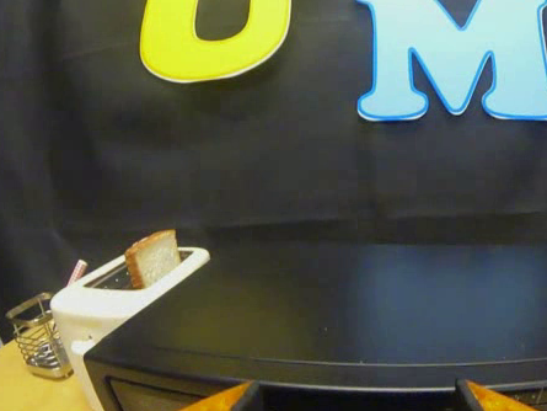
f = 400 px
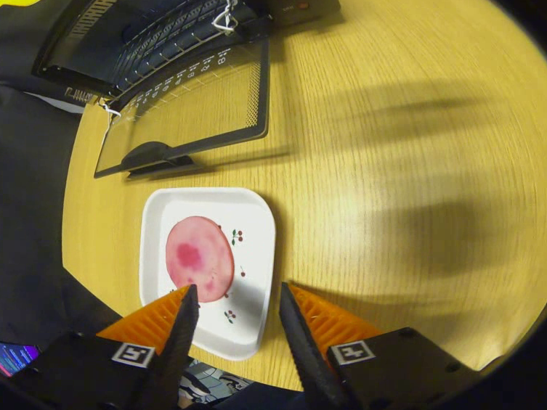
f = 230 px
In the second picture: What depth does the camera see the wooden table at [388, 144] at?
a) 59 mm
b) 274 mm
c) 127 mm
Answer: c)
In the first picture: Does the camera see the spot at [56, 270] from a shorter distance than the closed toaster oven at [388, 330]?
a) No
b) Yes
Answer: a)
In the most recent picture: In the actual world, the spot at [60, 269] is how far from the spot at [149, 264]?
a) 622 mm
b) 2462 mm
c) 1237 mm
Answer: a)
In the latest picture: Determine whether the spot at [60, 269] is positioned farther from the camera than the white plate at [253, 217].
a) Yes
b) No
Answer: a)
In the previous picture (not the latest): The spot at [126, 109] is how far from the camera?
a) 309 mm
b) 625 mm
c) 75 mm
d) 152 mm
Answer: b)
